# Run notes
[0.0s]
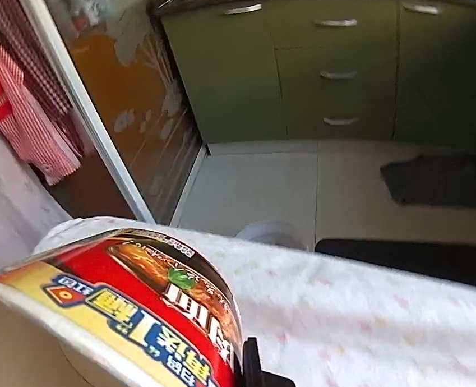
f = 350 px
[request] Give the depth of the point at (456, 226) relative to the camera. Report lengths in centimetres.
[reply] 111.1
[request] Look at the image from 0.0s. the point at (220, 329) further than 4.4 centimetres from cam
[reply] yep
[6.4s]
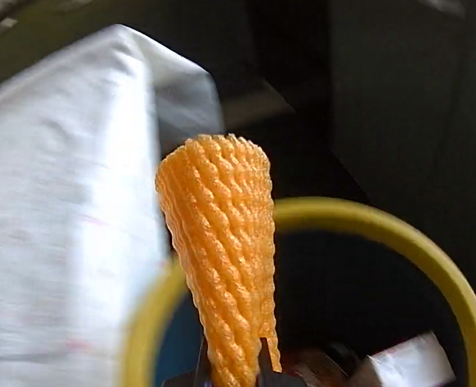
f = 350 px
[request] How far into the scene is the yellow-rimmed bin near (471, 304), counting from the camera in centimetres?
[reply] 17.0
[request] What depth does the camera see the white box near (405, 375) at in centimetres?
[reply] 17.2
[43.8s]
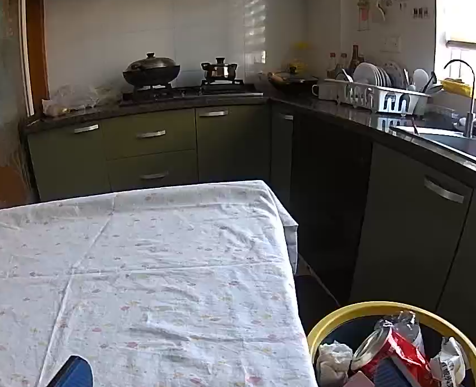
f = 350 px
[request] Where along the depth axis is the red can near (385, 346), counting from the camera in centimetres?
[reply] 31.0
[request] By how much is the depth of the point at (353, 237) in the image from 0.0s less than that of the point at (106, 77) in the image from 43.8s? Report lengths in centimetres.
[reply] 79.5
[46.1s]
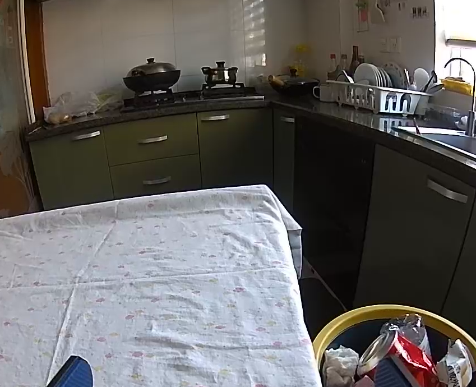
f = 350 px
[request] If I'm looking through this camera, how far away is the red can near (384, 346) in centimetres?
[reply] 31.4
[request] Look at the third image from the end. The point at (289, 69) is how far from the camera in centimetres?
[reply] 112.7
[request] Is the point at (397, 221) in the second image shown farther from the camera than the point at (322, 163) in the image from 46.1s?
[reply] nope
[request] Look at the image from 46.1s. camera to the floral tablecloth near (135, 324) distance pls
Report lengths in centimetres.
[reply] 33.7
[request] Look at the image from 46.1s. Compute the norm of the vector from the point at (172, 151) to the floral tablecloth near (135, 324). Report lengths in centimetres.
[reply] 144.2
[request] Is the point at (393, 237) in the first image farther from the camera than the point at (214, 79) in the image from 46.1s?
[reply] nope
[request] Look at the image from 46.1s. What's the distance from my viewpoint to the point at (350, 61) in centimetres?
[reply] 181.1
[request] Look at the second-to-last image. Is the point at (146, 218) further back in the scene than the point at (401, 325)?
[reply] yep
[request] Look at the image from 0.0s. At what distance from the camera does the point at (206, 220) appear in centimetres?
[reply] 135.1
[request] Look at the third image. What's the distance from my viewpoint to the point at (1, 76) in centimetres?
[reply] 125.4
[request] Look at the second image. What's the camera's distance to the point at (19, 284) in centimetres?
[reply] 18.8
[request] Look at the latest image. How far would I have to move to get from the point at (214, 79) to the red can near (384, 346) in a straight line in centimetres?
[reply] 179.8
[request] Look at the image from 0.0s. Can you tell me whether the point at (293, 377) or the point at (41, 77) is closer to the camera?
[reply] point at (293, 377)
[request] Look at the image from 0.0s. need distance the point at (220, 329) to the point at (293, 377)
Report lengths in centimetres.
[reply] 19.1
